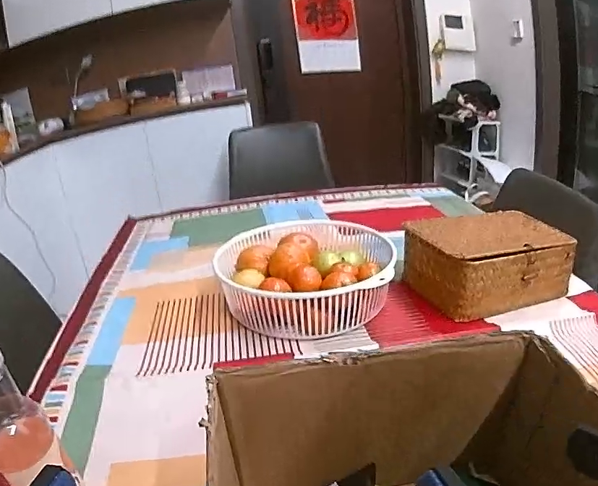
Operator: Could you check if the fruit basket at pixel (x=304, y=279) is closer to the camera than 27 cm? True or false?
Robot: False
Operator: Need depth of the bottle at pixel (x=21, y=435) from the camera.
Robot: 25.0 cm, roughly.
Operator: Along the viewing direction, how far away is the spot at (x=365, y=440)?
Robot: About 29.9 cm.
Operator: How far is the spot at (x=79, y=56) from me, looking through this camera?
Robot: I'd estimate 191.7 cm.
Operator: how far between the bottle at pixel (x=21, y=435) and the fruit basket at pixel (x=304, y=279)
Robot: Straight line: 37.6 cm.
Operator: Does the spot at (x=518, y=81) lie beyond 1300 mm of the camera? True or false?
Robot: True
